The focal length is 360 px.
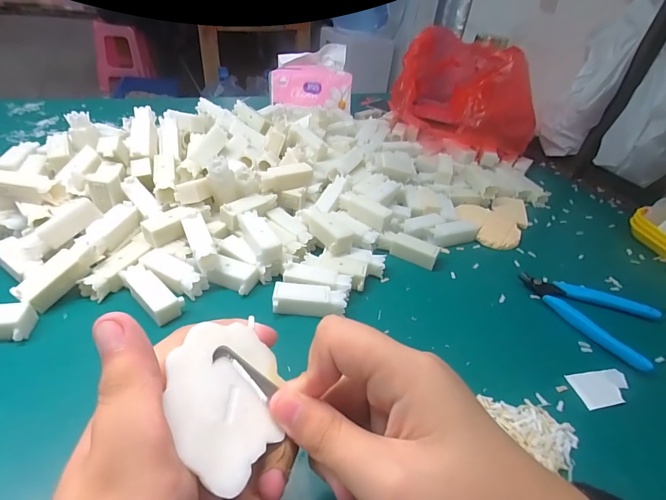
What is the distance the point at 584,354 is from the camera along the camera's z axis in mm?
306

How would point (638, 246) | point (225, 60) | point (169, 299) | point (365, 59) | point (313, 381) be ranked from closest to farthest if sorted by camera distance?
point (313, 381) < point (169, 299) < point (638, 246) < point (365, 59) < point (225, 60)

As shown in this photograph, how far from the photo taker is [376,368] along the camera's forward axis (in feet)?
0.470

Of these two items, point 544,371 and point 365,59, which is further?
point 365,59

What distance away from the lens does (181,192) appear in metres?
0.346

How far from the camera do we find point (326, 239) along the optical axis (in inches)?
13.87

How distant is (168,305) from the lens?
0.283 metres

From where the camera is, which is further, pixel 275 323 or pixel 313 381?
pixel 275 323

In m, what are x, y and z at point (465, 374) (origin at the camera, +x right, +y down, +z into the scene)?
(0.103, 0.096, 0.282)

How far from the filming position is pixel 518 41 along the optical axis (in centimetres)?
74.3

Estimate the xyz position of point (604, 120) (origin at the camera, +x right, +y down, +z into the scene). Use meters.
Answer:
(0.409, -0.194, 0.547)

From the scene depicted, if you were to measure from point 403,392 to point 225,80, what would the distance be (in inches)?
84.86

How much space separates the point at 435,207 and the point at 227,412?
358 millimetres

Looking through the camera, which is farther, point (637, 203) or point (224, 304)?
point (637, 203)

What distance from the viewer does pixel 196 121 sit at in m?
0.428

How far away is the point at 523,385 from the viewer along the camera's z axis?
0.276m

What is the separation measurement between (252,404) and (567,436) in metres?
0.218

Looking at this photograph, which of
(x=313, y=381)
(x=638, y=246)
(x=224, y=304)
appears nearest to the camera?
(x=313, y=381)

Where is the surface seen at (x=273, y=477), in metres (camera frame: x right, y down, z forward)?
(-0.024, 0.090, 0.144)

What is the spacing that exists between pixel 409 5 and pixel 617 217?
4.764ft

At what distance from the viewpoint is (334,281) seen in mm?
322

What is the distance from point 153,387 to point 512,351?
279mm

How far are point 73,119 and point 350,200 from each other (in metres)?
0.320
